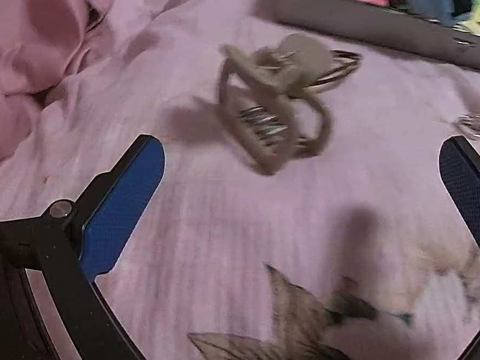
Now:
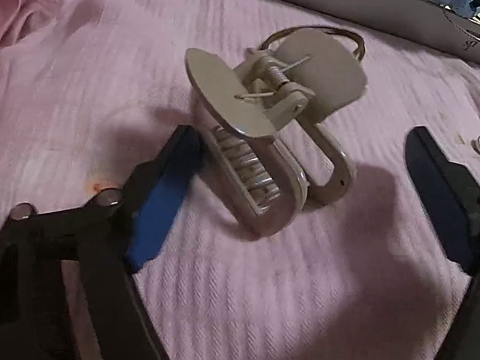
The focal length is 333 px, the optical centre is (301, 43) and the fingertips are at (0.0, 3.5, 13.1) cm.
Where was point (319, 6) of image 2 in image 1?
[329, 30]
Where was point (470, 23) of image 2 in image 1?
[455, 31]
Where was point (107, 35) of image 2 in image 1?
[165, 55]
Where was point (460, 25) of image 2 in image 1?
[447, 34]
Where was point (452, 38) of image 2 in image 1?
[444, 47]
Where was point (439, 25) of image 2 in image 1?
[430, 36]
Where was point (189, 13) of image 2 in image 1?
[226, 39]
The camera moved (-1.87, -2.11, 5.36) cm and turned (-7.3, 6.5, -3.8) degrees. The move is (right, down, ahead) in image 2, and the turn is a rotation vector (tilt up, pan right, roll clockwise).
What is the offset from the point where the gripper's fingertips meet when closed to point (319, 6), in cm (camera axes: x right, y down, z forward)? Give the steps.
Match in image 1: (329, 30)
Lens distortion: small
Without the rotation = (329, 30) rotated by (7.3, -6.5, 3.8) degrees = (293, -12)
Disparity in x = 293 - 319 = -26 px
Pixels from centre = 293 - 301 = -8 px
Depth = (focal length * move right - pixels from centre * move ahead) / disparity = (333 * (-1.87) - (-8) * 5.36) / (-26) = (-622.71 - (-42.88)) / (-26) = -579.83 / (-26) = 22.3 cm
Right of the camera = (x - centre x) * depth / focal length = (319 - 301) * 22.3 / 333 = 1.2 cm
Down from the camera = (y - centre y) * depth / focal length = (6 - 43) * 22.3 / 333 = -2.5 cm
From the fingertips = (right, down, depth) - fingertips = (1.2, -2.5, 22.3) - (0.0, 3.5, 13.1) = (1.2, -6.0, 9.2) cm
Between the fingers? no
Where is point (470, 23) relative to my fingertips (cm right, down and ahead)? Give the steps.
Match in image 1: (455, 31)
Lens distortion: significant, but it mostly cancels in the depth
Without the rotation = (455, 31) rotated by (7.3, -6.5, 3.8) degrees = (414, -2)
Disparity in x = 414 - 470 = -56 px
Pixels from centre = 414 - 301 = 113 px
Depth = (focal length * move right - pixels from centre * move ahead) / disparity = (333 * (-1.87) - 113 * 5.36) / (-56) = (-622.71 - 605.68) / (-56) = -1228.39 / (-56) = 21.9 cm
Right of the camera: about 12.2 cm
Down from the camera: about -1.5 cm
From the fingertips = (right, down, depth) - fingertips = (12.2, -1.5, 21.9) - (0.0, 3.5, 13.1) = (12.2, -5.0, 8.8) cm
Between the fingers? no
